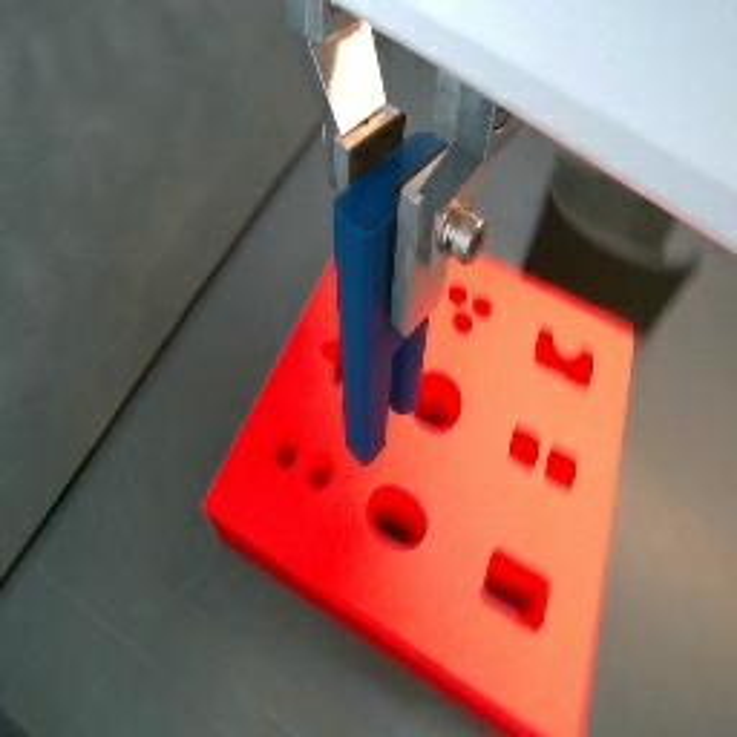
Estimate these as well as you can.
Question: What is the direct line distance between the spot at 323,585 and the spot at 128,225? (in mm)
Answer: 258 mm

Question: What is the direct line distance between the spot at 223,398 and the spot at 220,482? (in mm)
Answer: 90 mm

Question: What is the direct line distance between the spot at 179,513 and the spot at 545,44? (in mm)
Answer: 317 mm

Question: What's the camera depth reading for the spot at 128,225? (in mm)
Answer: 352 mm

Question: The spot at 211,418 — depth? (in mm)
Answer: 351 mm

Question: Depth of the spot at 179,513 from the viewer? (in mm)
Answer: 319 mm

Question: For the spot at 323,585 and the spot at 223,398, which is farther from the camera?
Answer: the spot at 223,398

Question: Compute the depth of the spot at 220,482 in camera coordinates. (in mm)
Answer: 279 mm

